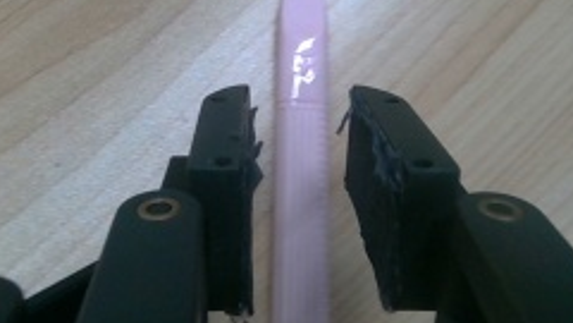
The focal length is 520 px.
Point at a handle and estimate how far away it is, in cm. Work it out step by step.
Location: (302, 92)
Opposite edges: (275, 138), (325, 138)
Apparent size = 325 - 275 = 50 px
Actual size: about 1.3 cm
Distance = focal length * actual size / apparent size = 520 * 1.3 / 50 = 13.5 cm
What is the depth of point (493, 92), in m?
0.140
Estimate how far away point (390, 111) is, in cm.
9.5
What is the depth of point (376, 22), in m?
0.142
